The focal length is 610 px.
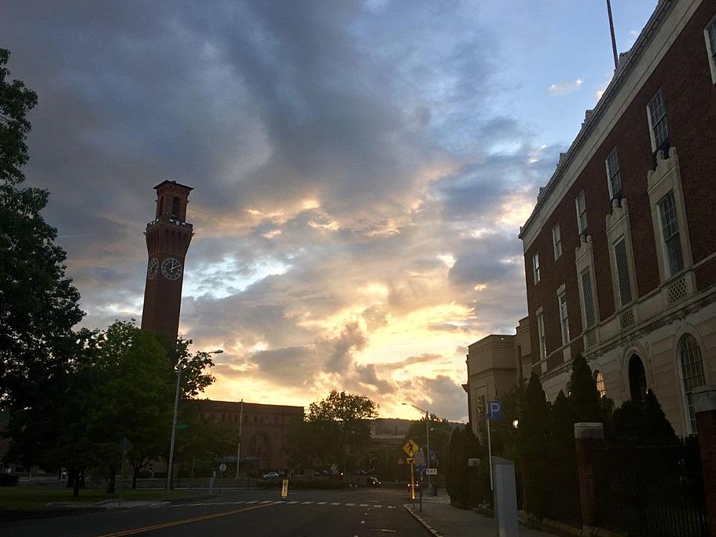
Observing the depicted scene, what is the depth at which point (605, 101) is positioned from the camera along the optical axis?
26416mm

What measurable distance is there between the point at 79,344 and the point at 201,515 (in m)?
11.4

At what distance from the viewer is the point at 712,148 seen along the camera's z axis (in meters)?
18.4

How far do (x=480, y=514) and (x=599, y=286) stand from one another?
1192cm

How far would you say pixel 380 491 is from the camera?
76735 mm

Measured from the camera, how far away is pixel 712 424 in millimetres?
9865

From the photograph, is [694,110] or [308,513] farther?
[308,513]

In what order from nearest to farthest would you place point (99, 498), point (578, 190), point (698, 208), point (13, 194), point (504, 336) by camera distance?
point (698, 208) → point (13, 194) → point (578, 190) → point (99, 498) → point (504, 336)

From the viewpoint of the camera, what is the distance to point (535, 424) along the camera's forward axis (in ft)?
67.3

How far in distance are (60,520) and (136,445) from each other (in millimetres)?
26576

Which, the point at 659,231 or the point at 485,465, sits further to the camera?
the point at 485,465

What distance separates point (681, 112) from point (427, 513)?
20808mm

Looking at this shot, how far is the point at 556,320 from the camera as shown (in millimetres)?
34268

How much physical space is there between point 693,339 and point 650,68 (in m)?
9.96

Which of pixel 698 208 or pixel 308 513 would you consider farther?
pixel 308 513

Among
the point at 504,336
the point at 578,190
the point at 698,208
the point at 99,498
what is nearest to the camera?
the point at 698,208

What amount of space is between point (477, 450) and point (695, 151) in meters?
20.7

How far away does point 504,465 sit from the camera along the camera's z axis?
10.4 m

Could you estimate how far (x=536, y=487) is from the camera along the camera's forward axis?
2011 cm

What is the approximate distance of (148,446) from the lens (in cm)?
4801

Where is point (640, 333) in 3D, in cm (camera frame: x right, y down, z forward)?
(1062, 245, 2302)

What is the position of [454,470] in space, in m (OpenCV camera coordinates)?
(5.83, 12.18, 37.02)

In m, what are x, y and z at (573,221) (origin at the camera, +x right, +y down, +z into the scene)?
(11.05, -2.42, 31.45)
